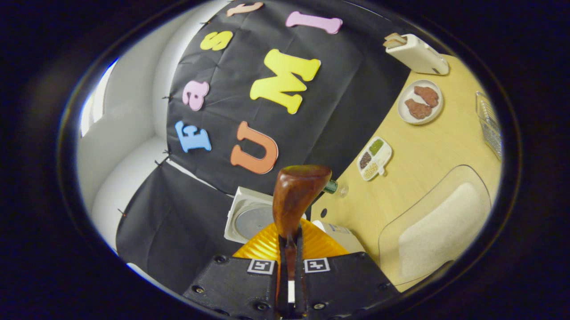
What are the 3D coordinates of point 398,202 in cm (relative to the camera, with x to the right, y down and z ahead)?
(29.1, 11.9, 27.9)

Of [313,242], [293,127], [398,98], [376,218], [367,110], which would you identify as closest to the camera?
[313,242]

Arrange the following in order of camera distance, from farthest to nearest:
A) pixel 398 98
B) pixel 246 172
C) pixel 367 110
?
pixel 246 172
pixel 367 110
pixel 398 98

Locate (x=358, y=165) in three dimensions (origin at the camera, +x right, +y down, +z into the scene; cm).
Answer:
(30.7, 1.4, 57.0)

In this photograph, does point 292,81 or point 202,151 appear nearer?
point 292,81

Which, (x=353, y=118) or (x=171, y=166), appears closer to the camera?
(x=353, y=118)

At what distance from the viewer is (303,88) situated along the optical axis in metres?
0.61

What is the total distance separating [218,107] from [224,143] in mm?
275

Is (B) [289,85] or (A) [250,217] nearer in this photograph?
(A) [250,217]

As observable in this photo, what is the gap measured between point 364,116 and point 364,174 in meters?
0.34

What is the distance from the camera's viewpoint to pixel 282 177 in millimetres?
83

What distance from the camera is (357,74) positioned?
1.590 feet

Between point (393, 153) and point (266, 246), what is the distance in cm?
48.8

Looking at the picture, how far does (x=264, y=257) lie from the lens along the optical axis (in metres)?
0.07

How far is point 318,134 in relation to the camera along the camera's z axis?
2.344 feet

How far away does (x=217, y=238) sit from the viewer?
2.887 ft

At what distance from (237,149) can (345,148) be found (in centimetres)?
65.5

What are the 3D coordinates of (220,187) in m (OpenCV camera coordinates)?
(-0.557, 0.234, 1.072)

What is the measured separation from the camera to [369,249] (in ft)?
0.90

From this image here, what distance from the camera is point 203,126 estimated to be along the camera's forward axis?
2.759ft

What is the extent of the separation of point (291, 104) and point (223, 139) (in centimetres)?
50.9

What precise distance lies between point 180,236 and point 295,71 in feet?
4.97

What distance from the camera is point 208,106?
0.75 m
